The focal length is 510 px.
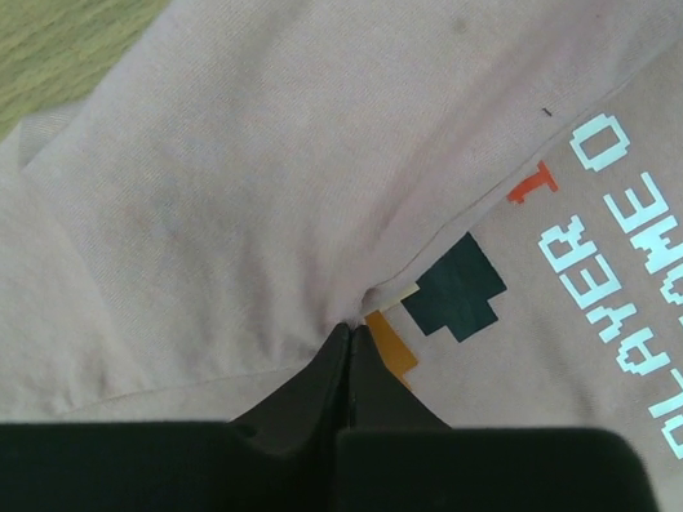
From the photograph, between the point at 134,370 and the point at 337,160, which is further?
the point at 134,370

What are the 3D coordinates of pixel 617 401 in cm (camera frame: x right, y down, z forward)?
(8.3, 4.4, 14.4)

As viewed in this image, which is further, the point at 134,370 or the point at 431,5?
the point at 134,370

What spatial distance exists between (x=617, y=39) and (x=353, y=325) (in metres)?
0.100

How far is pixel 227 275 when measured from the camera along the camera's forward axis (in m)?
0.147

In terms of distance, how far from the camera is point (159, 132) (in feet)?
0.456

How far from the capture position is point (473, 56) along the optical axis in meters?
0.124

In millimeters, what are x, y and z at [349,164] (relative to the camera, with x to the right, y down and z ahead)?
(2, -24, 136)

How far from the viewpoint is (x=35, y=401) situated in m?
0.169

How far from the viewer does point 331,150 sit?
0.447 feet

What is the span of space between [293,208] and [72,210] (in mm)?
63

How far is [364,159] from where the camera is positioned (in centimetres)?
13.5

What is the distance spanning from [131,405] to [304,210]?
0.288ft

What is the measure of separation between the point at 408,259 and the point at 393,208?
0.049 feet

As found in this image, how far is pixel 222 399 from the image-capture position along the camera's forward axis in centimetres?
16.1

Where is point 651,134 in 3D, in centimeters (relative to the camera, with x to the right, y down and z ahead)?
(7.9, -3.1, 12.5)

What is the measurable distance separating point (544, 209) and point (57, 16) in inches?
5.59

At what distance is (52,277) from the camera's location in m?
0.157

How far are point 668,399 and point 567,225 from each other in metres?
0.062

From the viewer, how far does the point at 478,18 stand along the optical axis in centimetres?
12.1

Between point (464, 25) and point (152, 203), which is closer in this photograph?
point (464, 25)
